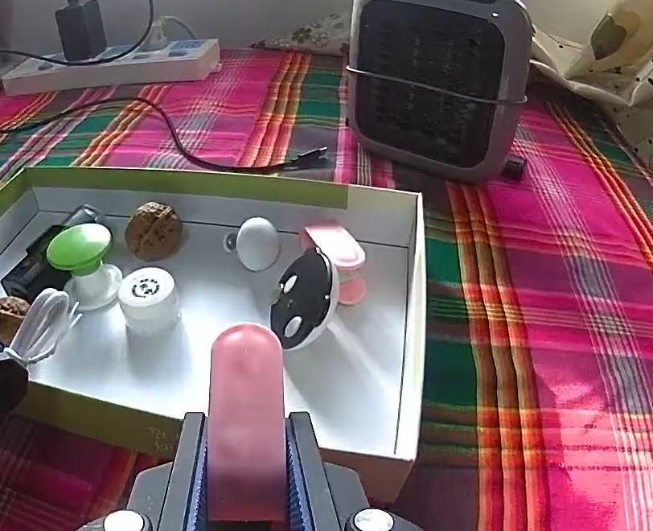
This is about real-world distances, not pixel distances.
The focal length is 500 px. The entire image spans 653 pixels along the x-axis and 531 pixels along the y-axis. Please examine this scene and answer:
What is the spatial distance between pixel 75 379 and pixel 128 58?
0.395 metres

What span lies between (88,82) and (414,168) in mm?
362

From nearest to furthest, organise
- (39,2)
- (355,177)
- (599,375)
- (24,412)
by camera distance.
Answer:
(24,412), (599,375), (355,177), (39,2)

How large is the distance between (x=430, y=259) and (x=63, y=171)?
0.220 m

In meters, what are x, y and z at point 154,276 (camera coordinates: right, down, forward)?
(-0.078, 0.004, 0.215)

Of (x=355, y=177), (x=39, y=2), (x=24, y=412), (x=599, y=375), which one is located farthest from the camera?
(x=39, y=2)

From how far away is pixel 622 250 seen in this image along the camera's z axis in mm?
287

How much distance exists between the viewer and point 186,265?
249 mm

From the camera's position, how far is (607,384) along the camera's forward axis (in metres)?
0.206

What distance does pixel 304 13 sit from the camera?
1.836 ft

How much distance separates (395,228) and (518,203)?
4.37 inches

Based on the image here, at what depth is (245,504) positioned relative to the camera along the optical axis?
0.097 m

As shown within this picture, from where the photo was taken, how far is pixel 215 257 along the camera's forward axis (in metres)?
0.254

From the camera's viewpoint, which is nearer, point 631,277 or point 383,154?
point 631,277

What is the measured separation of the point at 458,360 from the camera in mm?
214

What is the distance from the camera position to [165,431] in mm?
149

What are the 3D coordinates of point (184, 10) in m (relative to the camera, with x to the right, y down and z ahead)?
(-0.171, -0.336, 0.567)

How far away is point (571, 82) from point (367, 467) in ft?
1.523

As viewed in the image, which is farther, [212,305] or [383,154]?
[383,154]

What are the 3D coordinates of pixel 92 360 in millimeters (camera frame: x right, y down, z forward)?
(-103, 42, 199)

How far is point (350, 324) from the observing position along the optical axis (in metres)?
0.224

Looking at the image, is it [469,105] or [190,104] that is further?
[190,104]

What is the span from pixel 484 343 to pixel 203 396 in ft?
0.425
